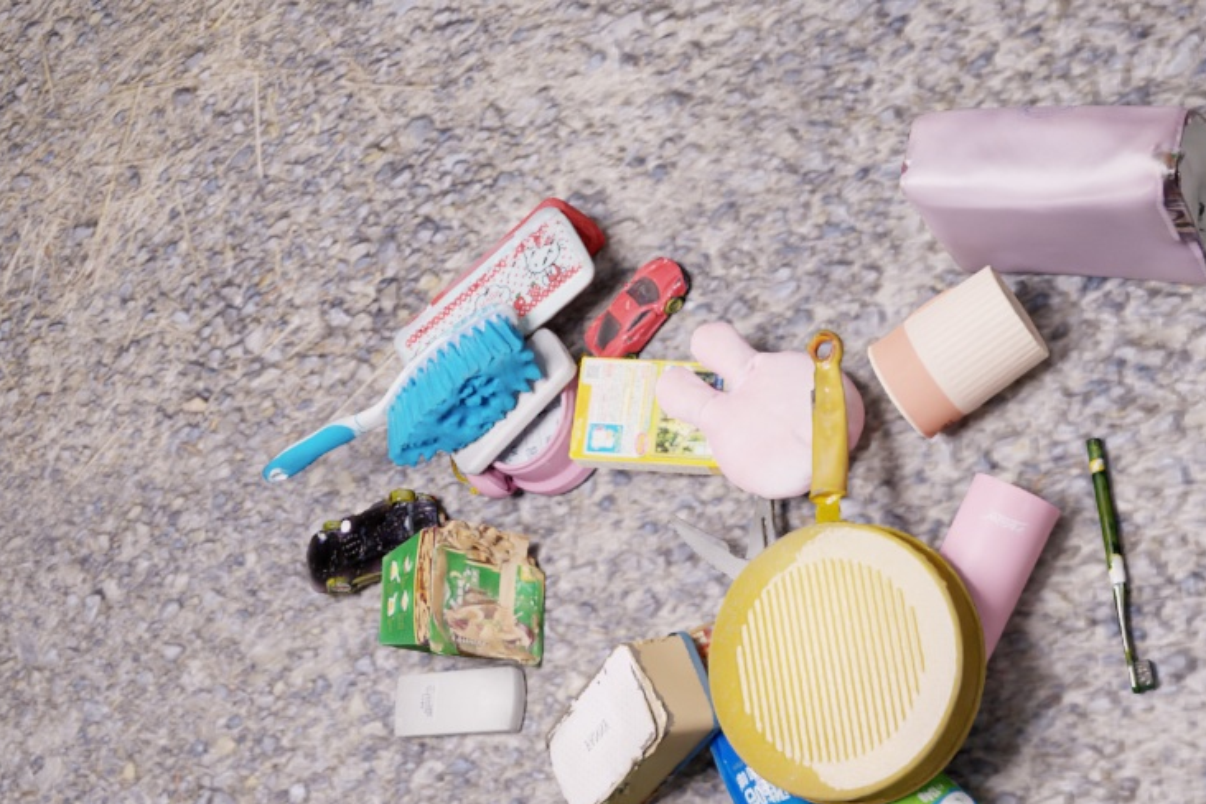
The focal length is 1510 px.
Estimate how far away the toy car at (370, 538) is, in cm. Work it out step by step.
Edges: (309, 573), (446, 510)
True span: about 13.8 cm
Span in the image = sqrt((446 - 309)^2 + (573 - 510)^2) = 151 px
Distance from the camera = focal length * true span / span in the image = 1510 * 13.8 / 151 = 138.0 cm
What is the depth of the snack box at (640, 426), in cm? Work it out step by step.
Edges: (570, 454), (712, 454)
True span: about 11.5 cm
Span in the image = 712 - 570 = 142 px
Distance from the camera = focal length * true span / span in the image = 1510 * 11.5 / 142 = 122.3 cm
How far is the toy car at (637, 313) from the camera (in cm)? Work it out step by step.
Edges: (681, 265), (593, 356)
True span: about 10.8 cm
Span in the image = sqrt((681 - 593)^2 + (356 - 265)^2) = 127 px
Distance from the camera = focal length * true span / span in the image = 1510 * 10.8 / 127 = 128.4 cm
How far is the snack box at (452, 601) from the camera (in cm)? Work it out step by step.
Edges: (381, 592), (544, 592)
True span: about 13.9 cm
Span in the image = 544 - 381 = 163 px
Distance from the camera = focal length * true span / span in the image = 1510 * 13.9 / 163 = 128.8 cm
